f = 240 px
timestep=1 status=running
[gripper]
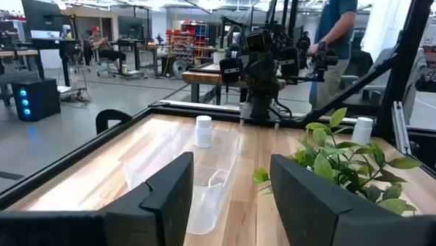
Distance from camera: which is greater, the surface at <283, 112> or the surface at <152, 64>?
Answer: the surface at <152, 64>
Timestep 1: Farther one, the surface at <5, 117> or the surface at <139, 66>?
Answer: the surface at <139, 66>
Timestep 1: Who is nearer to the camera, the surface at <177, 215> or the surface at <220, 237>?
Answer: the surface at <177, 215>
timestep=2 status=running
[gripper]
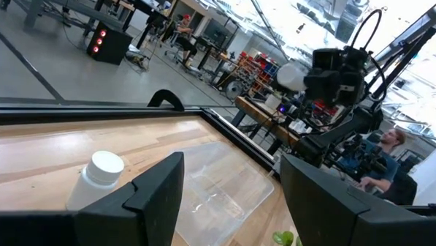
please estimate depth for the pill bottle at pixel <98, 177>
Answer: around 24.6 cm
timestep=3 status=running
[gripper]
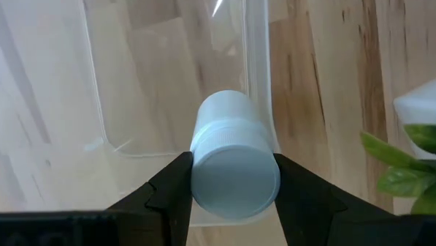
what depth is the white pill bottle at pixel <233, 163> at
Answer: around 9.0 cm
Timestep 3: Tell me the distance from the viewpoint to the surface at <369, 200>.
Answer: around 19.2 cm
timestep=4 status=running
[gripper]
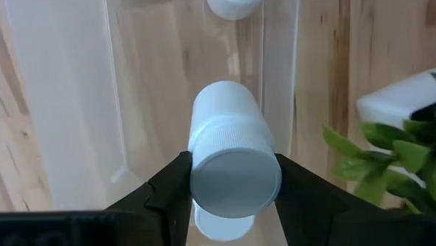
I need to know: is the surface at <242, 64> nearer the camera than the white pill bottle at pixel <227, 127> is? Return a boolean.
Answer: false
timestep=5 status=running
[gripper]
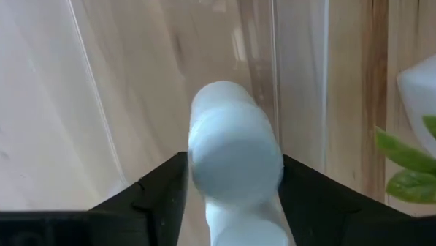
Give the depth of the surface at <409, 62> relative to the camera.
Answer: around 15.3 cm
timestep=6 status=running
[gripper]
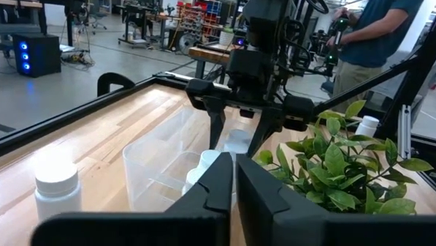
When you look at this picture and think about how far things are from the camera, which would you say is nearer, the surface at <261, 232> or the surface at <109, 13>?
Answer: the surface at <261, 232>
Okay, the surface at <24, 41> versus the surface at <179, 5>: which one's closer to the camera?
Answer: the surface at <24, 41>
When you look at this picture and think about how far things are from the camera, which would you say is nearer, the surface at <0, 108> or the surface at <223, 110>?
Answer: the surface at <223, 110>
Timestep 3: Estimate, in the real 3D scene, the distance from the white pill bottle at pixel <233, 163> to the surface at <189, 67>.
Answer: around 10.9 cm
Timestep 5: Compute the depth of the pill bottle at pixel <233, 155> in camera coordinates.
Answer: around 8.9 cm
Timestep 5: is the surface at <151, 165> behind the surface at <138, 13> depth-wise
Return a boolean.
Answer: true
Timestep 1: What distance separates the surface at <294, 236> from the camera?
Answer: around 8.4 cm
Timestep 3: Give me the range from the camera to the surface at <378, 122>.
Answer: around 17.9 cm
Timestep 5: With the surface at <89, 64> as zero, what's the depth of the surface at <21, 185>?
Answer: around 2.9 cm
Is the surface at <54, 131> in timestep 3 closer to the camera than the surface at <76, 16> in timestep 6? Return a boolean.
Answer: true
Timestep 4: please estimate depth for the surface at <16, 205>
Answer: around 21.6 cm
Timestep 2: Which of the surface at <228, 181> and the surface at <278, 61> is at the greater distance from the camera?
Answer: the surface at <278, 61>
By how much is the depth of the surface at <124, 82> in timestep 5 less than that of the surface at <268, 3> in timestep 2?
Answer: 423.2 cm
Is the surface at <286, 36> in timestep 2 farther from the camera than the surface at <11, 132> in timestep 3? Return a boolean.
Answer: true
